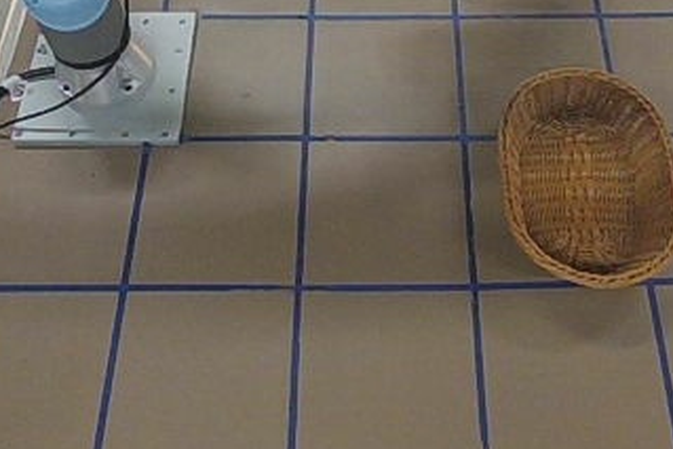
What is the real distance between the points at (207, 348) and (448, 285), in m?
0.331
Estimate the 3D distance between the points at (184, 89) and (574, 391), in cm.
72.7
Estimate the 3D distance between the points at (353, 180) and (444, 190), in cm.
13.4
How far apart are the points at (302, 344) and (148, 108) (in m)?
0.448
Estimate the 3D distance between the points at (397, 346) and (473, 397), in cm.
11.7
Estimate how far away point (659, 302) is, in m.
1.049
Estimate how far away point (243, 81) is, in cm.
123.4
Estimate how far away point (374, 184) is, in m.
1.145
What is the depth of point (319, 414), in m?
0.980
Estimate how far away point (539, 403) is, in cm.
98.3
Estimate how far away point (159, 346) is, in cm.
102.7
